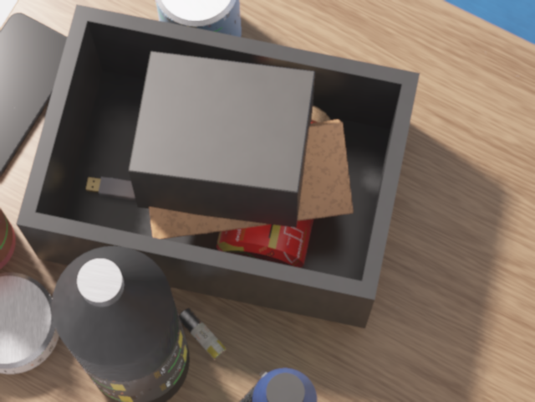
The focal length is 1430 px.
Which of the bottle seen at (122, 325) and point (325, 224) is the camera farther from? Reply in plain English.
Point (325, 224) is the farther one.
Which of point (281, 33) and the box seen at (222, 139) is the camera farther from? Reply in plain English.
Point (281, 33) is the farther one.
How far back from the lens is the USB stick seen at (111, 188), in feet? Reply in plain English.
Somewhere near 4.3ft.
what is distance of the battery seen at (201, 333) to the camera
(in feet) Reply in plain English.
It's about 4.1ft away.
the camera and point (36, 225) less than 2ft apart? Answer yes or no.
no
Where along the depth axis is point (251, 25), counting from the camera, in feet? Reply in plain English.
Around 4.4ft.
Point (362, 166) is less than 8ft from camera, true? Answer yes or no.
yes
